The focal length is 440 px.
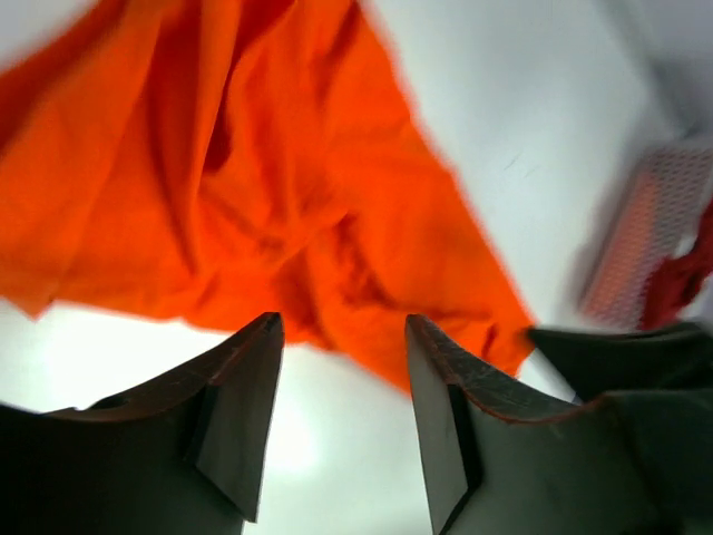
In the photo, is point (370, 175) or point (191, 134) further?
point (370, 175)

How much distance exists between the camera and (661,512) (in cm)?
3.0

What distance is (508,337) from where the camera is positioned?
0.511m

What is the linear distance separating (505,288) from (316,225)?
29.1cm

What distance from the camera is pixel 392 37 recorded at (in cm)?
30.2

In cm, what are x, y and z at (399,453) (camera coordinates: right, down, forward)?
(4.4, 19.7, 47.8)

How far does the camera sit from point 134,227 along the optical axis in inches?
8.55

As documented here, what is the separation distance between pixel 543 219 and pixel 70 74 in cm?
47.5

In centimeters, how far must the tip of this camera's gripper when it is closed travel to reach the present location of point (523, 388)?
7.6

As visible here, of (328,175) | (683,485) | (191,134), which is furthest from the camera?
(328,175)

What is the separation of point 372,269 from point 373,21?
170mm

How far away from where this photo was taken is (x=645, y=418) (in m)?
0.032

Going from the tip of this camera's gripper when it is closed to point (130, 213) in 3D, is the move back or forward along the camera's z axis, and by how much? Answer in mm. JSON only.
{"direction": "forward", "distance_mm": 64}

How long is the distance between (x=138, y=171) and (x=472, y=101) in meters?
0.280

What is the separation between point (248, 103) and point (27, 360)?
0.583ft

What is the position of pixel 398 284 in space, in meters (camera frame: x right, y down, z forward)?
(0.033, 0.009, 0.371)

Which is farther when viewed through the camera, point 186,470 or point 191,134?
point 191,134

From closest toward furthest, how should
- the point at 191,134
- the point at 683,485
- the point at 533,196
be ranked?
the point at 683,485 → the point at 191,134 → the point at 533,196

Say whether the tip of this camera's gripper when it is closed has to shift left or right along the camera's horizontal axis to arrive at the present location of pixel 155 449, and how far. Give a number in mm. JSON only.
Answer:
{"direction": "left", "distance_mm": 21}

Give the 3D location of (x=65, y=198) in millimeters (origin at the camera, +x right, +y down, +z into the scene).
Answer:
(-131, -33, 192)

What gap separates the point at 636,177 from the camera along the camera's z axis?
621 millimetres

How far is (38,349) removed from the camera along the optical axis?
0.226 m

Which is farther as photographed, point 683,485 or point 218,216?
point 218,216

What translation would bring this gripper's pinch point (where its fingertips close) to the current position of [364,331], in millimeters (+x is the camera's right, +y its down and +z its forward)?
(10, 30, 202)

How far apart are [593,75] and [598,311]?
31.9 cm

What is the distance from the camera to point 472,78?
0.366 metres

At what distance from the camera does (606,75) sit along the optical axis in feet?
1.644
